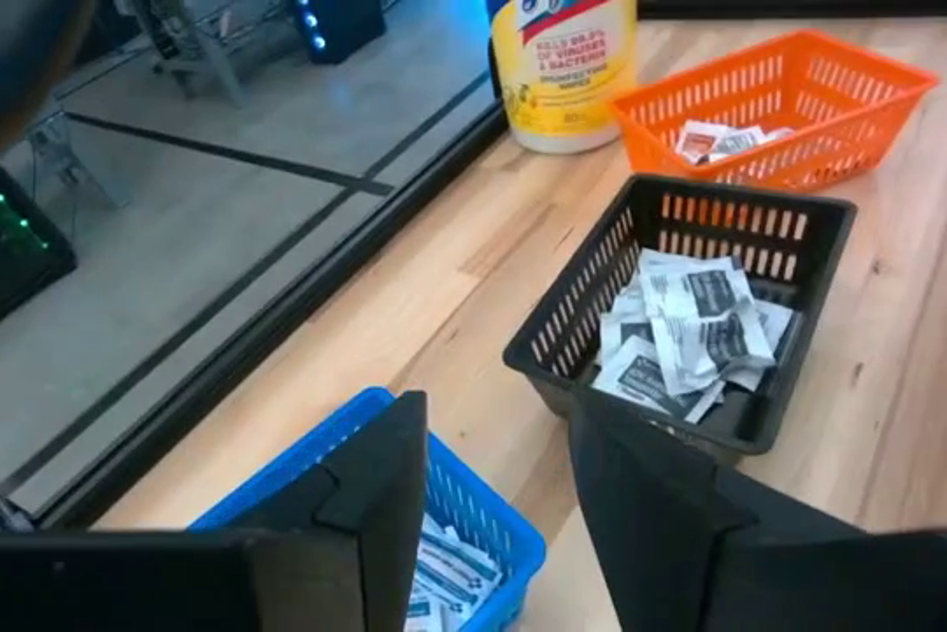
Query: Is the narrow white packet located at column 774, row 315 to the right of the robot's fingers?
Result: Yes
Query: Does the thin white packet located at column 630, row 378 have to be pushed rightward to align with the gripper, assuming the gripper remains in place?
Result: No
Query: Depth relative to the camera, the black plastic lattice basket located at column 704, row 220 vs the blue basket located at column 467, row 506: closer or farther?
Result: Farther
Query: The blue basket located at column 467, row 506 is the destination. Which way should the thin white packet located at column 630, row 378 be pushed: left or right?
Result: Left
Query: In the photo, which way is away from the blue basket located at column 467, row 506 for the gripper, vertically speaking?
Result: Up
